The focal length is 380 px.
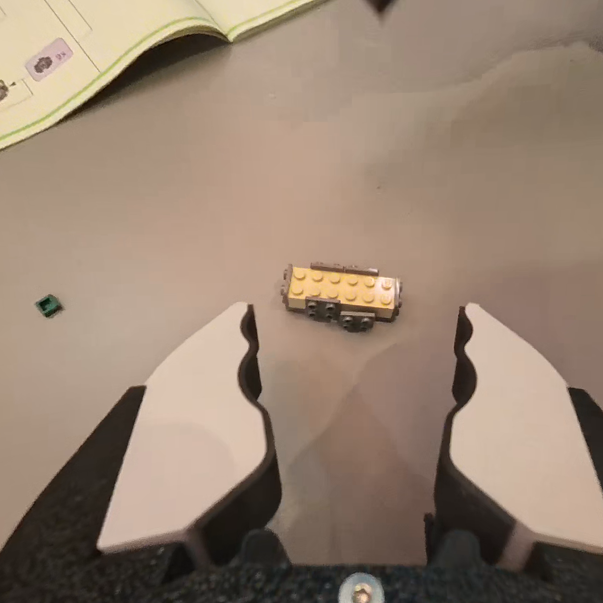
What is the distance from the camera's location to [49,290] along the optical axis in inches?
7.97

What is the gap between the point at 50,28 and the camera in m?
0.26

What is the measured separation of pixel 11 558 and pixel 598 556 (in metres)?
0.09

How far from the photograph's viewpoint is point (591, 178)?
203mm

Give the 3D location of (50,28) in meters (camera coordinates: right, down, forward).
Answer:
(-0.137, -0.152, 0.257)

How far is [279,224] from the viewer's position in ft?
0.68

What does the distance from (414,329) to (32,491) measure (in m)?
0.17

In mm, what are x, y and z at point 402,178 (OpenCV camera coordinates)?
(59, -66, 212)

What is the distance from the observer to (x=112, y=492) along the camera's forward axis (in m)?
0.07

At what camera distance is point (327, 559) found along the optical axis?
0.481 ft

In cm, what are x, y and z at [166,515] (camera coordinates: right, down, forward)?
(-2.1, 3.6, 6.4)

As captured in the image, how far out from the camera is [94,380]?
7.23 inches

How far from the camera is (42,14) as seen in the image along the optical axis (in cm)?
26.1

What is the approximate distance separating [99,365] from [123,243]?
0.06m

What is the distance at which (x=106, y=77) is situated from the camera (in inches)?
9.34
